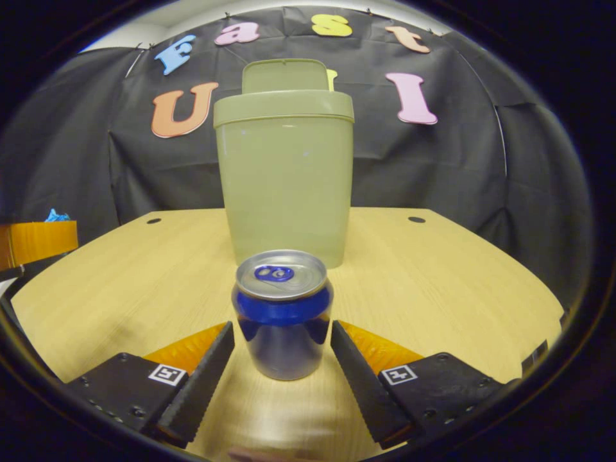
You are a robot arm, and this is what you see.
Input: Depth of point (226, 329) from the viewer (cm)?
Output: It's about 12.3 centimetres away.
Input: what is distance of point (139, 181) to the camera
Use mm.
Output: 686 millimetres from the camera.
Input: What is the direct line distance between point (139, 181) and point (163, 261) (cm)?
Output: I get 69.9 centimetres.
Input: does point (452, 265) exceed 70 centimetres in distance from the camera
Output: Nope.
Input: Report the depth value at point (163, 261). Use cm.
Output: About 32.3 centimetres.
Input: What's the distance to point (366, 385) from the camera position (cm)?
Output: It's 6.9 centimetres away.
